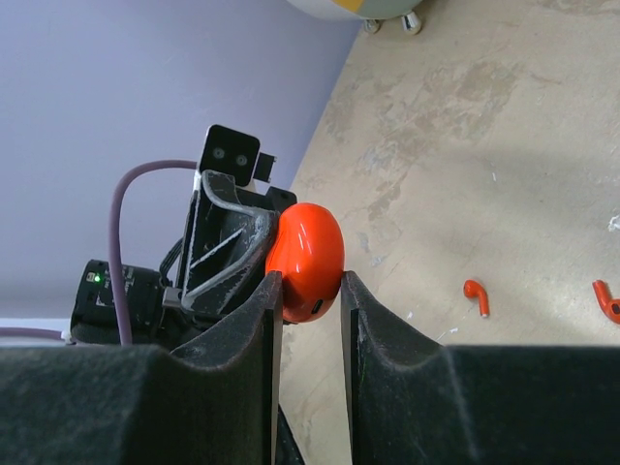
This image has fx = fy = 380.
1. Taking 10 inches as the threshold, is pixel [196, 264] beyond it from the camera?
No.
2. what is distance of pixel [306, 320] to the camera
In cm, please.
15.1 centimeters.
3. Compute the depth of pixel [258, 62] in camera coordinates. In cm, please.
65.6 centimeters.
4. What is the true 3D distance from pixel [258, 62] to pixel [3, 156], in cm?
42.6 centimeters.
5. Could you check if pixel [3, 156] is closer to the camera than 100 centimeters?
Yes.
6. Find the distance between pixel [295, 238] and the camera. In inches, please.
5.7 inches.
